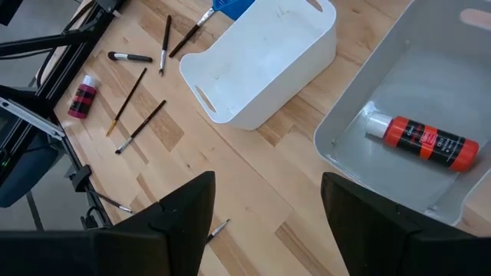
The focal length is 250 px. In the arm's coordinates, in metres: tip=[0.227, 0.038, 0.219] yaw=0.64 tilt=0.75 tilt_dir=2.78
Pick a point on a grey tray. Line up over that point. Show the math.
Grey tray: at (399, 91)
Where the gripper would land: (339, 196)
Error right in the picture ≈ 0.082 m
Error up in the picture ≈ 0.125 m
Picture right, in the arm's axes = (cos(yaw), sin(yaw)) = (cos(0.64), sin(0.64)) = (0.802, 0.597)
Picture up, in the arm's axes = (-sin(yaw), cos(yaw)) = (-0.597, 0.802)
Move = error right × picture right + error up × picture up = 0.082 × (0.802, 0.597) + 0.125 × (-0.597, 0.802) = (-0.009, 0.149) m
New position = tip + move = (0.227, 0.038) + (-0.009, 0.149) = (0.218, 0.187) m
Distance to move = √((-0.009)² + 0.149²) = 0.149 m
Lined up already (within 0.02 m)? 0.149 ≥ 0.02, so no
